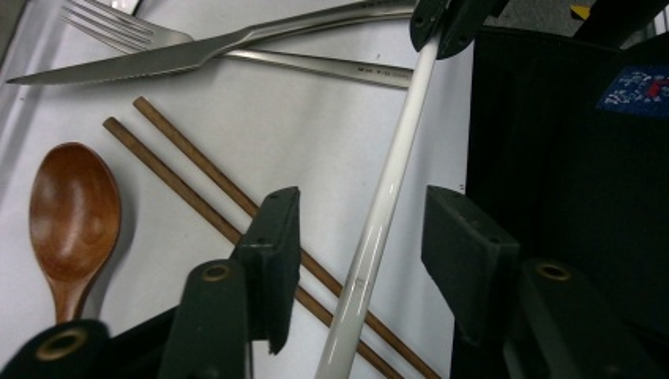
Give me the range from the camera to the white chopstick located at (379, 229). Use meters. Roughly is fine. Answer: 0.10
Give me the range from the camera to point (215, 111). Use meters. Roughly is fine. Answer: 0.19
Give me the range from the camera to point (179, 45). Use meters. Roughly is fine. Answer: 0.19
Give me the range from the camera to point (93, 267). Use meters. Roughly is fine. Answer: 0.16
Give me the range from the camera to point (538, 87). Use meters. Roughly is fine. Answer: 0.25
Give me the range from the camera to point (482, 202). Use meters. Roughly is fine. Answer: 0.24
